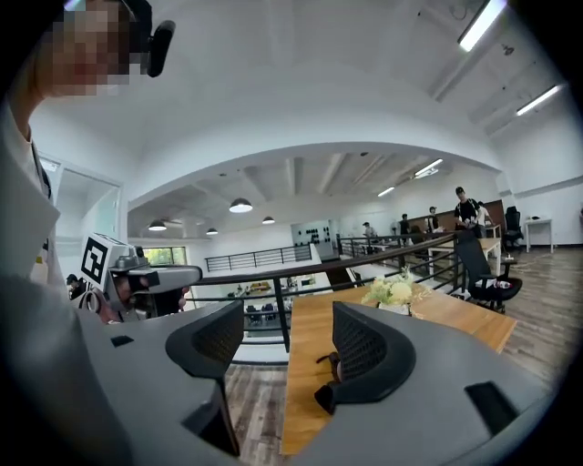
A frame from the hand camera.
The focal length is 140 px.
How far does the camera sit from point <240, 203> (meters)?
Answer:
The depth of point <240, 203> is 3.00 m.
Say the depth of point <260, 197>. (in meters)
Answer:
Looking through the camera, point <260, 197> is about 6.17 m away.
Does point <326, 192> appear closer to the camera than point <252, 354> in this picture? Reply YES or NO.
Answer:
NO
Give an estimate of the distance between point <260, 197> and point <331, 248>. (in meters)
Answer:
Point <331, 248> lies at a distance from point <260, 197> of about 4.91 m.
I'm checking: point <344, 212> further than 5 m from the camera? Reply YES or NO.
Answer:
YES
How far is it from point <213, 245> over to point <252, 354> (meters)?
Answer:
Measured point to point, point <213, 245> and point <252, 354> are 7.38 m apart.
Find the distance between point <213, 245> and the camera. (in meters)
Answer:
The camera sees point <213, 245> at a depth of 7.37 m.
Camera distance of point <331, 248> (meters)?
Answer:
The camera is separated from point <331, 248> by 8.00 m.
